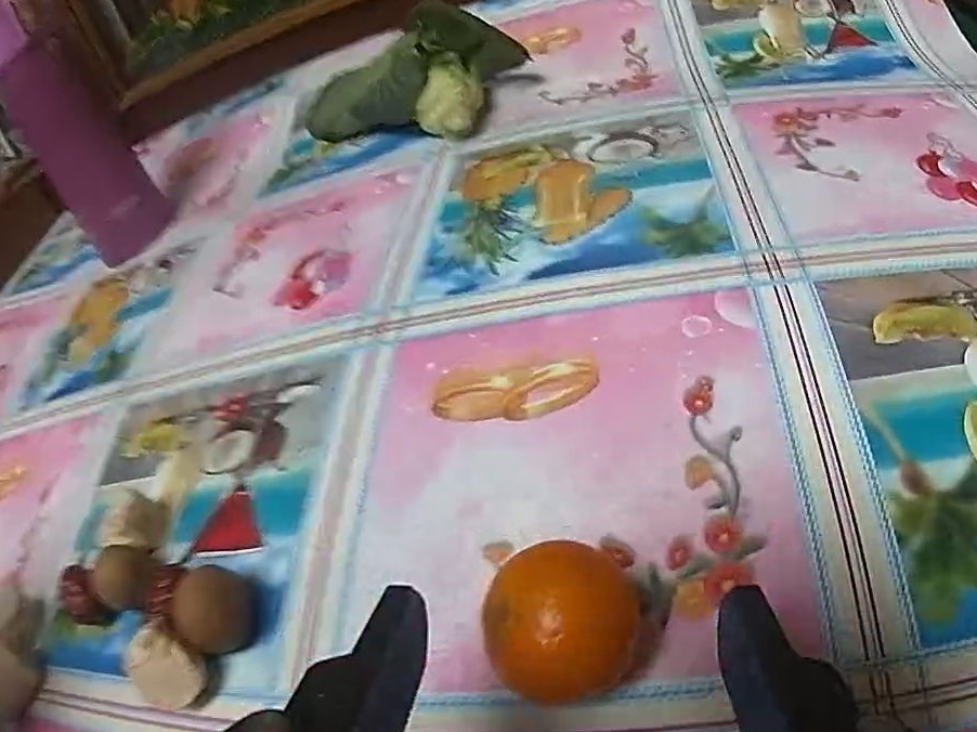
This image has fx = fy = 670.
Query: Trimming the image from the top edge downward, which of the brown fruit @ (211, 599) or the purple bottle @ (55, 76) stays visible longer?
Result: the brown fruit
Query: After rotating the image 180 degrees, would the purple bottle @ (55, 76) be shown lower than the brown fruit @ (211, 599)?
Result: yes
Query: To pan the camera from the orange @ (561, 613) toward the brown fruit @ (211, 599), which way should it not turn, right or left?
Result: right
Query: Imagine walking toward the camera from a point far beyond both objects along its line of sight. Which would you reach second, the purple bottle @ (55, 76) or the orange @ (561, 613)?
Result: the orange
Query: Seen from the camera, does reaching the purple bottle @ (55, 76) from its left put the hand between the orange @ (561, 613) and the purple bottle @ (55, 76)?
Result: no
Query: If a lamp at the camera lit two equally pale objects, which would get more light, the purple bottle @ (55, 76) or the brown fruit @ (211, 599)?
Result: the brown fruit
